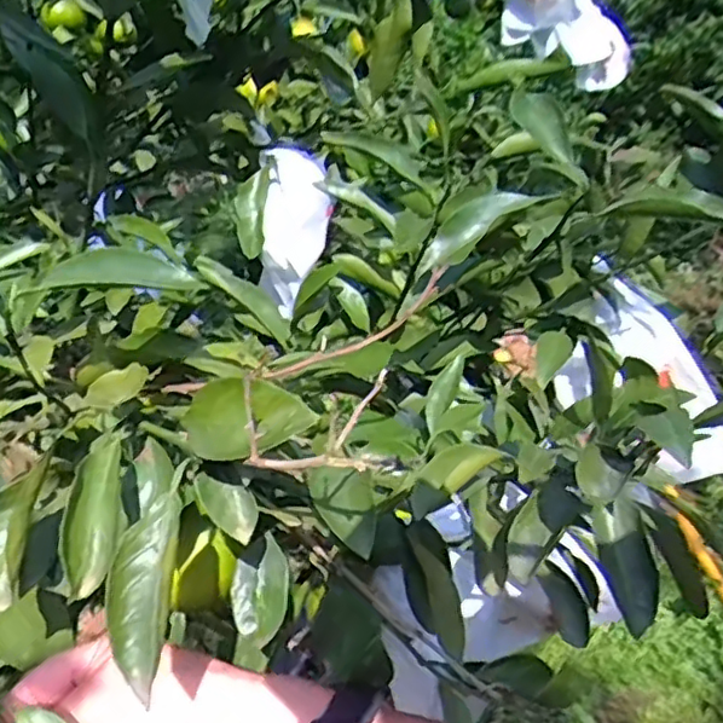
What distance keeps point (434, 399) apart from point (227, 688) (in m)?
0.20

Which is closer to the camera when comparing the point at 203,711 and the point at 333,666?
the point at 203,711

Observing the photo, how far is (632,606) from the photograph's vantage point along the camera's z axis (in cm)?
26.0

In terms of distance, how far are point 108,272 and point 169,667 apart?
196mm

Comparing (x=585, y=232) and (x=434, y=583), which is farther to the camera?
(x=585, y=232)

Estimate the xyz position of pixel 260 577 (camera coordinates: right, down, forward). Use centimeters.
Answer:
(-5.0, 10.7, 36.9)

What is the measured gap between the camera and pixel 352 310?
537mm

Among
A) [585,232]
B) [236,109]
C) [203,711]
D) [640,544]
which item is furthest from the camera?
[236,109]

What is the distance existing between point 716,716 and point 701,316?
192.0cm

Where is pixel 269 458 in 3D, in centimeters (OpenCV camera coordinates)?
(-3.4, 3.6, 27.3)

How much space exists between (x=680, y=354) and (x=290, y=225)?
1.073ft

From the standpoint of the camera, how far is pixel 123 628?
258 mm

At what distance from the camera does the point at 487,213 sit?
382mm

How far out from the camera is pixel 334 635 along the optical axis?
15.20 inches

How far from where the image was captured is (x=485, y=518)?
1.019 ft

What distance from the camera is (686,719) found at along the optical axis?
1.02 metres

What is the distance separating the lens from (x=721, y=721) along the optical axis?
1009 millimetres

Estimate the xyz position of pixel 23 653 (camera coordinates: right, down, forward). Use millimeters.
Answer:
(-176, 152, 388)

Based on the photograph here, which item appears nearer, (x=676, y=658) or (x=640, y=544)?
(x=640, y=544)

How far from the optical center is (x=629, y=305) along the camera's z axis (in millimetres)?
565

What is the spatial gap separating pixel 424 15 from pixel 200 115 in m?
0.20

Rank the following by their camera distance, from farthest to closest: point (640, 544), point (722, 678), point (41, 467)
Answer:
point (722, 678), point (41, 467), point (640, 544)

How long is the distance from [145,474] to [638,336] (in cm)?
39.5
